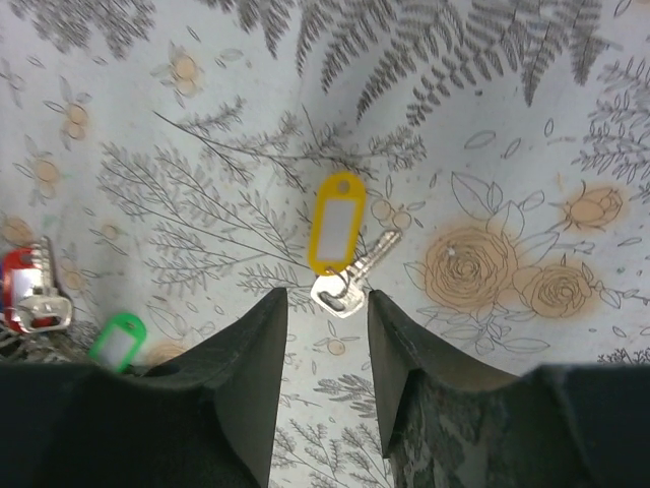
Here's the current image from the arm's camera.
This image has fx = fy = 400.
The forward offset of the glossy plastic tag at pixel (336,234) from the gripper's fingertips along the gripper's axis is 4 centimetres.
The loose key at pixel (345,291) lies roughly 5 centimetres from the fingertips.
